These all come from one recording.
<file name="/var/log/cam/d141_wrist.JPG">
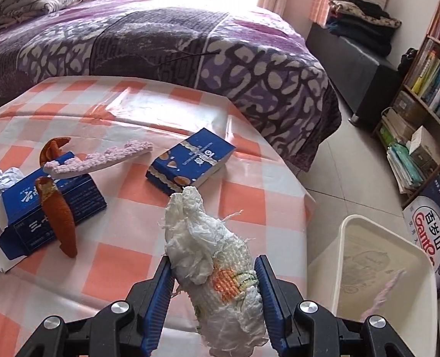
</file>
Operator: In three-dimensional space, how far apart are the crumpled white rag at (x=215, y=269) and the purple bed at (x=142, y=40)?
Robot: 50.1 centimetres
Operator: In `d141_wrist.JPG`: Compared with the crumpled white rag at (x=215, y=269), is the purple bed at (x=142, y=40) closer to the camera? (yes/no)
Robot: no
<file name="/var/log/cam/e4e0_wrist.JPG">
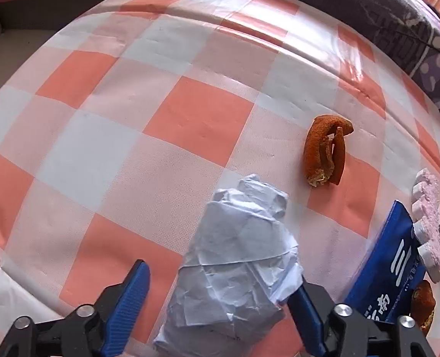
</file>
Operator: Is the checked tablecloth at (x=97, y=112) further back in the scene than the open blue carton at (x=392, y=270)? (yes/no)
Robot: yes
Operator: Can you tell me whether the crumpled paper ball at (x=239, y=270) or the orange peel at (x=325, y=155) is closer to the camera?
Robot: the crumpled paper ball
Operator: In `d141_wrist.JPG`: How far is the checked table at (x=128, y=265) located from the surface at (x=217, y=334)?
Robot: 14.2 centimetres
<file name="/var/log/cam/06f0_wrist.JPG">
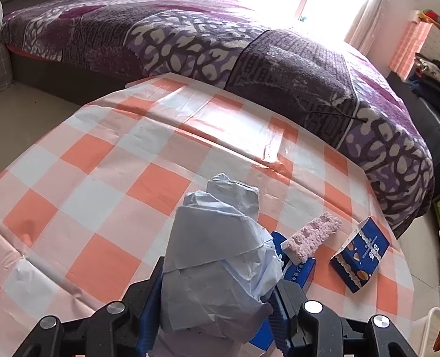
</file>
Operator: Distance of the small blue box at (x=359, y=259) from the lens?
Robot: 24.1 centimetres
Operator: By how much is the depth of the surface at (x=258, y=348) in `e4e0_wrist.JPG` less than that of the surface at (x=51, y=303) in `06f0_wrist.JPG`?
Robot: 4.5 centimetres
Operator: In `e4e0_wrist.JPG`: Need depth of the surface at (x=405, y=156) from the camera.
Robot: 16.7 centimetres
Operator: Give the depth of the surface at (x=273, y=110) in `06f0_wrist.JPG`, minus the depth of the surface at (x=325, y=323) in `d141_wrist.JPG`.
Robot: 39.3 centimetres
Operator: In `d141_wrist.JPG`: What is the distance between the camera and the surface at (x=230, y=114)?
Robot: 41.2 centimetres
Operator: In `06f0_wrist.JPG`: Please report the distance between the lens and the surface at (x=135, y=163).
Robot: 27.5 centimetres
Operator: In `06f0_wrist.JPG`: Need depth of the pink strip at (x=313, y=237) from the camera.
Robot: 22.9 centimetres
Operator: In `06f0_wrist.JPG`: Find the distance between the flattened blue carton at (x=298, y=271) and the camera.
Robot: 19.9 centimetres
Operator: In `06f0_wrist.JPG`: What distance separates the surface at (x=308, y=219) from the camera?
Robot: 28.0 centimetres
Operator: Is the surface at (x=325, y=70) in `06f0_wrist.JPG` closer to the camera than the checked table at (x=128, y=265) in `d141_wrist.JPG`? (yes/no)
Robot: no
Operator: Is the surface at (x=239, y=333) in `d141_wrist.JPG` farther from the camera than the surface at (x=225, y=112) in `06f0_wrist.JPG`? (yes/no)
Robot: no
